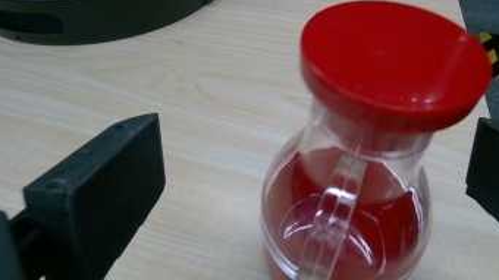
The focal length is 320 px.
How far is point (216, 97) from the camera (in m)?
0.23
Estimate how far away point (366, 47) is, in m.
0.07
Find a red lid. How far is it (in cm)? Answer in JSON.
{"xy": [396, 69], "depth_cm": 6.7}
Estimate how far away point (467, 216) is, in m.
0.17
